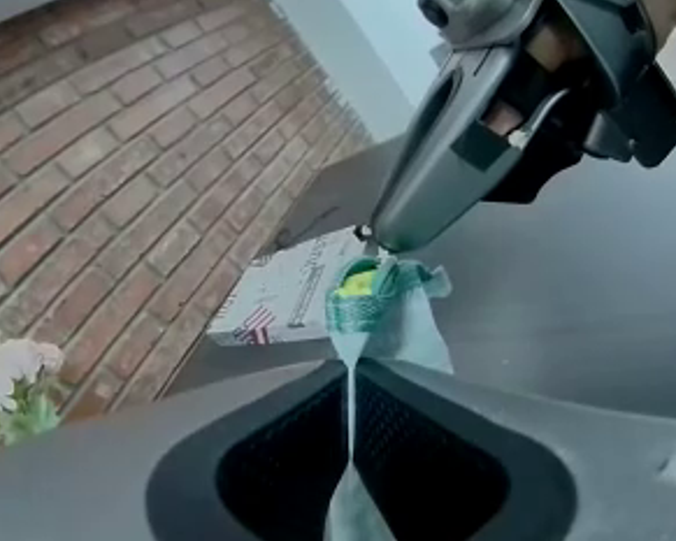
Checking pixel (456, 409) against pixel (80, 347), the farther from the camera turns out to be pixel (80, 347).
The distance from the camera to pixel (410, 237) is fifteen centimetres.
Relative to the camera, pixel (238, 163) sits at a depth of seventy-eight centimetres.
